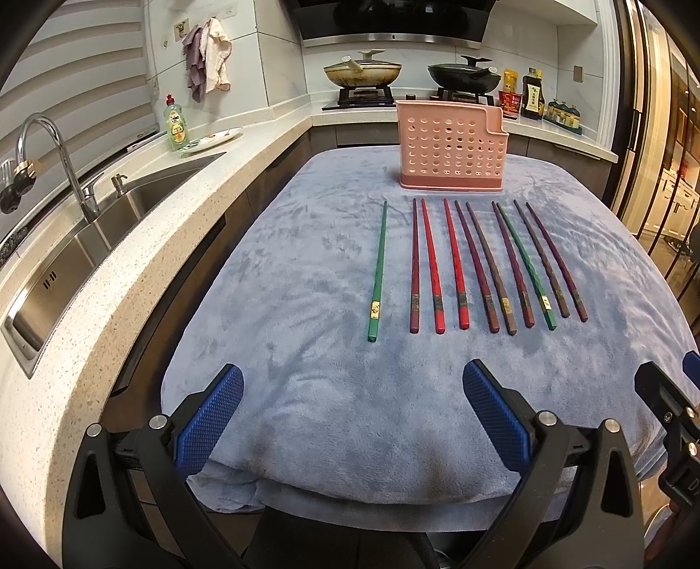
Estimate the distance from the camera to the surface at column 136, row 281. 20 centimeters
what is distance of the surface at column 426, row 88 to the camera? 109 centimeters
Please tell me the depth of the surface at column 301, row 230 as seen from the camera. 35 centimeters
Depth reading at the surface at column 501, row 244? 29 centimeters
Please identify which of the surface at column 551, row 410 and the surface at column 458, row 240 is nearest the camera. the surface at column 551, row 410
